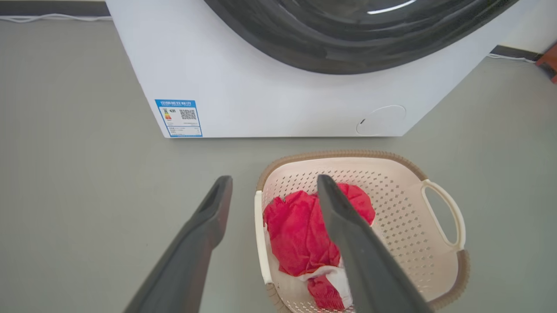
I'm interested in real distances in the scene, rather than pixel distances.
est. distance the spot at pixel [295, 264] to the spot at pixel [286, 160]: 0.182 meters
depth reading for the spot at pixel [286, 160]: 0.333 meters
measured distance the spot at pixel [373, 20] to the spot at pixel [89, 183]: 0.553 meters
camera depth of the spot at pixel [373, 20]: 0.289 meters
